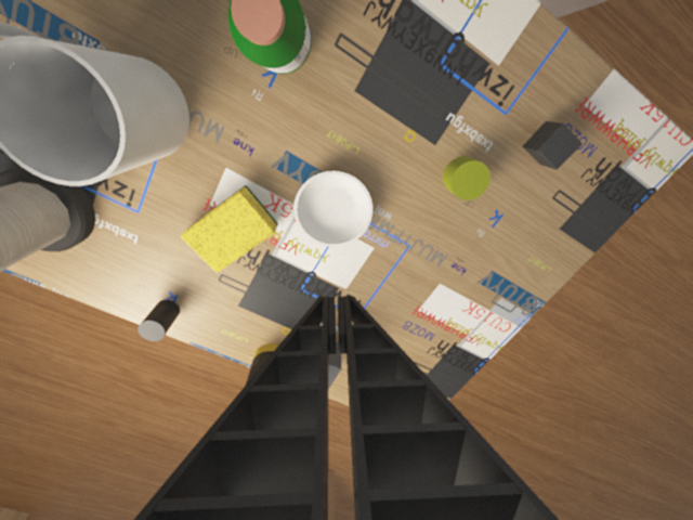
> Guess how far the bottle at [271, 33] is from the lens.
~20.6 cm
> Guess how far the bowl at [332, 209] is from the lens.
~37.1 cm
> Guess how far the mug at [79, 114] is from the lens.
~30.1 cm
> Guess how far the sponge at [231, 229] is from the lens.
~35.4 cm
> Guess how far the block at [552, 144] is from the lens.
~32.3 cm
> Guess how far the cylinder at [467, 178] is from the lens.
~33.8 cm
